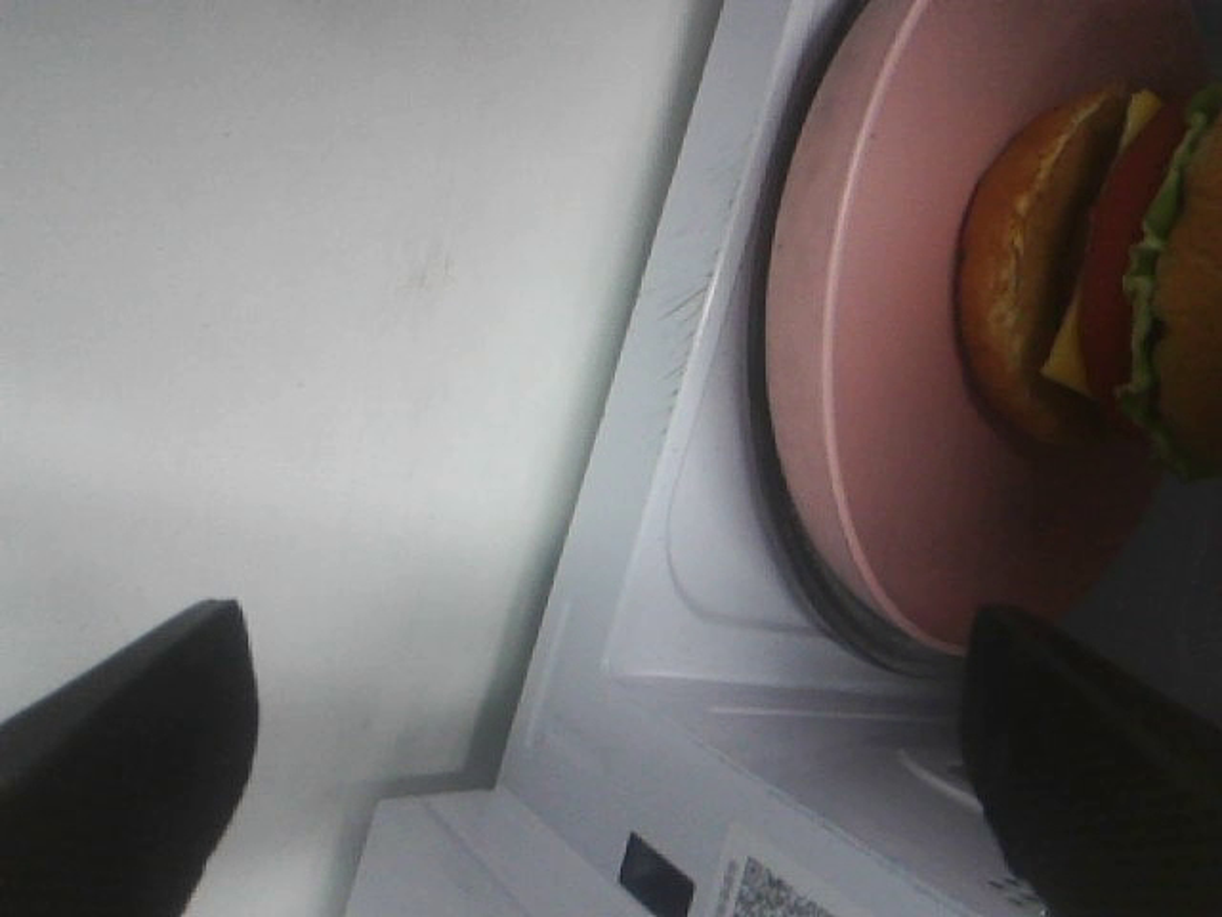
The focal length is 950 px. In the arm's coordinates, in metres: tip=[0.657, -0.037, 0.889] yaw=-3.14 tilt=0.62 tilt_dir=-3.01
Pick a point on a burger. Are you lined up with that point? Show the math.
Burger: at (1089, 291)
Where the gripper would land if lowered vertically: (266, 419)
Offset right in the picture ≈ 0.186 m
Offset up in the picture ≈ 0.027 m
Picture right, in the arm's axes = (cos(yaw), sin(yaw)) = (cos(-3.14), sin(-3.14)) = (-1.000, -0.002)
Picture up, in the arm's axes = (-sin(yaw), cos(yaw)) = (0.002, -1.000)
Move = offset right * picture right + offset up * picture up = 0.186 * (-1.000, -0.002) + 0.027 * (0.002, -1.000) = (-0.186, -0.027) m
Goal = tip + move = (0.657, -0.037) + (-0.186, -0.027) = (0.471, -0.064) m
Distance to move = sqrt((-0.186)^2 + (-0.027)^2) = 0.188 m
Lined up (within 0.02 m)? 0.188 >= 0.02, so no
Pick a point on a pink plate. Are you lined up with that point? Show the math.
Pink plate: at (940, 516)
Where the gripper would land if lowered vertically: (266, 419)
Offset right in the picture ≈ 0.182 m
Offset up in the picture ≈ -0.046 m
Picture right, in the arm's axes = (cos(yaw), sin(yaw)) = (cos(-3.14), sin(-3.14)) = (-1.000, -0.002)
Picture up, in the arm's axes = (-sin(yaw), cos(yaw)) = (0.002, -1.000)
Move = offset right * picture right + offset up * picture up = 0.182 * (-1.000, -0.002) + (-0.046) * (0.002, -1.000) = (-0.182, 0.046) m
Goal = tip + move = (0.657, -0.037) + (-0.182, 0.046) = (0.475, 0.009) m
Distance to move = sqrt((-0.182)^2 + 0.046^2) = 0.188 m
Lined up (within 0.02 m)? 0.188 >= 0.02, so no
